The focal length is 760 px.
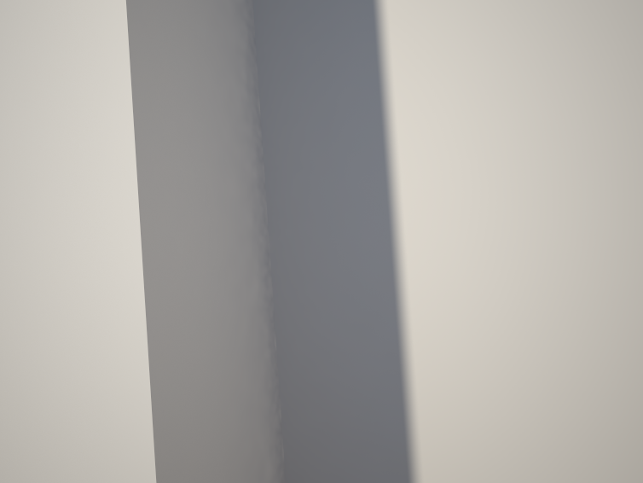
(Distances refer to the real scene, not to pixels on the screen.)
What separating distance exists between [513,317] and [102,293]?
1.15 feet

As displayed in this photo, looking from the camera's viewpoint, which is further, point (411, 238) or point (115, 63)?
point (411, 238)

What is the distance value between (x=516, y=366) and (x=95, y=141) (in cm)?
40

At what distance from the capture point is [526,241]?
0.66 m

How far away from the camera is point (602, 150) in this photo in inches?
25.2

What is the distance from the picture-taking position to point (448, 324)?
69 cm

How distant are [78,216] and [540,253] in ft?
1.28

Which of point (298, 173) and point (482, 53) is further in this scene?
point (298, 173)

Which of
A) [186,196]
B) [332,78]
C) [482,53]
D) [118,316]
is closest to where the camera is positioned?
[118,316]

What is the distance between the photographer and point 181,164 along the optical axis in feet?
2.09

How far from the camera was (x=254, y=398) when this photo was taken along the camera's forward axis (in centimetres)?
72

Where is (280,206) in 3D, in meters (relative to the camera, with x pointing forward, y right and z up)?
(0.76, -0.04, 0.04)

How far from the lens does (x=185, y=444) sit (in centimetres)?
61

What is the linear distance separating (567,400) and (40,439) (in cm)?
44

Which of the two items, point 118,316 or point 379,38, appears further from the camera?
point 379,38

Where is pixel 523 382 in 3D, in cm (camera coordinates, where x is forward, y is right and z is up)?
(66, 17, -12)

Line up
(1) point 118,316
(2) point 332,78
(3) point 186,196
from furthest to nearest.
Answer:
(2) point 332,78 → (3) point 186,196 → (1) point 118,316

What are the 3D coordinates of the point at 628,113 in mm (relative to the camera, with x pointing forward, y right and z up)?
(632, 250, 104)

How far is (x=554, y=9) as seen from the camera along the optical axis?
2.15 feet

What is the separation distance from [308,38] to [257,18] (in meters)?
0.06

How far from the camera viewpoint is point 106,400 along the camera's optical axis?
1.94 feet

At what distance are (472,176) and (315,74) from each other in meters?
0.19

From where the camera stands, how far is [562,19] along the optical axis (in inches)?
25.7
